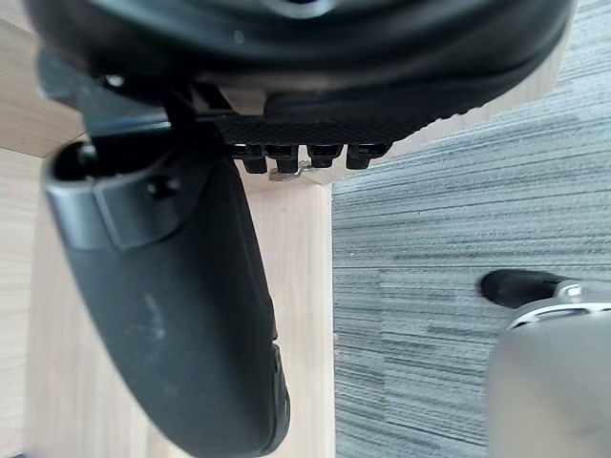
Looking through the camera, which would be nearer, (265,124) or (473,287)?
(265,124)

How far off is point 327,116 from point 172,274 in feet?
0.140

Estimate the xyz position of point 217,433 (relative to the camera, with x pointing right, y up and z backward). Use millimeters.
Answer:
(-21, -47, -66)

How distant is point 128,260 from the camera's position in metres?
0.045

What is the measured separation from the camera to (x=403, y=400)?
1.894ft

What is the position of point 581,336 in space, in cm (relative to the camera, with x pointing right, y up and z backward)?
(17.3, -6.6, -17.9)

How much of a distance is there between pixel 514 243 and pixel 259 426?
57.1cm

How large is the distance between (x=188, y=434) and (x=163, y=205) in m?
0.055

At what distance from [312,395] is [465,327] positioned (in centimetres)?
34.5

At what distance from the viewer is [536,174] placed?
1.629 ft

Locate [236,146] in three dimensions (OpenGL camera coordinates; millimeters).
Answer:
(-23, 27, -91)

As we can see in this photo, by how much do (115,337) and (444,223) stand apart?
1.964ft

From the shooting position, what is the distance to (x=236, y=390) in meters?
0.061

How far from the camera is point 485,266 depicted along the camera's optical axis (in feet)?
1.718

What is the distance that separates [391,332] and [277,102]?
623 millimetres

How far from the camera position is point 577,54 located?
0.479m

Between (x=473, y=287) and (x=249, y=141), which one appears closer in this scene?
(x=249, y=141)

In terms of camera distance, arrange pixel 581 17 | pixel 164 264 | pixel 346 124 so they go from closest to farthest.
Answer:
1. pixel 164 264
2. pixel 346 124
3. pixel 581 17

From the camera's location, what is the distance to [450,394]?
534 millimetres

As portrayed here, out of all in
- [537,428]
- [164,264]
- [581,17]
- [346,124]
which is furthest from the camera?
[581,17]

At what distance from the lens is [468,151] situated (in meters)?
0.557

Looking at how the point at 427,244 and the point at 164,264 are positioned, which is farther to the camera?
the point at 427,244

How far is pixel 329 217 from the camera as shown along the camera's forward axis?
2.275ft
